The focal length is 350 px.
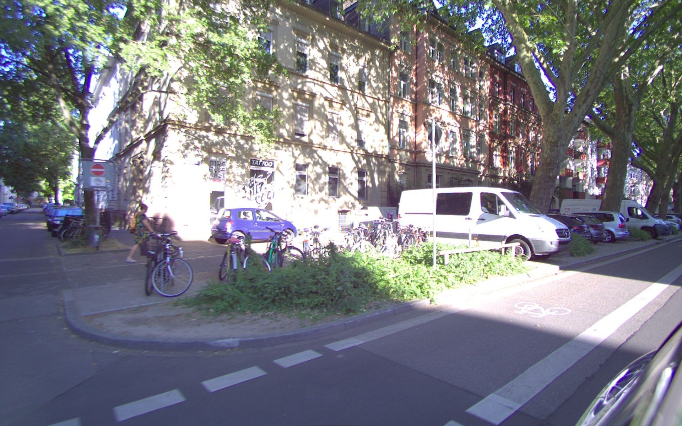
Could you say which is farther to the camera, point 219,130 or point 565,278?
point 219,130

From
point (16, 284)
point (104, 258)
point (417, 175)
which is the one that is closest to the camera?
point (16, 284)

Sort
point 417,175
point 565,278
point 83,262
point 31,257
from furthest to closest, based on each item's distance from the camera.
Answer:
point 417,175 > point 31,257 > point 83,262 > point 565,278

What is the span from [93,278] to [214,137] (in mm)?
10377

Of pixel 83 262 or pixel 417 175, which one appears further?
pixel 417 175

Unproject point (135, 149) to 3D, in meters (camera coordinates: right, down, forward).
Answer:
(-11.79, -3.35, 20.70)

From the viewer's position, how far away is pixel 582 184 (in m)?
51.9

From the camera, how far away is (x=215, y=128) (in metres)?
16.7

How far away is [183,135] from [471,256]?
44.1 ft

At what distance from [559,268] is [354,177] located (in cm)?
1420

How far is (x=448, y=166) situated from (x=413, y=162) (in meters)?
3.69

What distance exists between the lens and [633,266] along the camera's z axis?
1003cm

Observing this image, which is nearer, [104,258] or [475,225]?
[104,258]

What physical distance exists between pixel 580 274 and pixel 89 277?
1140 centimetres

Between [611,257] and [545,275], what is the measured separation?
19.9 ft

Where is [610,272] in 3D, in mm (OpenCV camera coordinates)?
(6975, 1557, 8964)

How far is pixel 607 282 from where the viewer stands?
7.71 m

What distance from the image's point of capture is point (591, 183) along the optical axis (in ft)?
179

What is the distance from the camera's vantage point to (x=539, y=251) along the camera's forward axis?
1024 cm

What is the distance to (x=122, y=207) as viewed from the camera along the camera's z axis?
2461 cm

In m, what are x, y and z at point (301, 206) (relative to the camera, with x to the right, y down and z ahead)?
(-2.00, -0.13, 20.00)

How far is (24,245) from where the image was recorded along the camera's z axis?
1442 cm

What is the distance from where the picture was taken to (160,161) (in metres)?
16.7
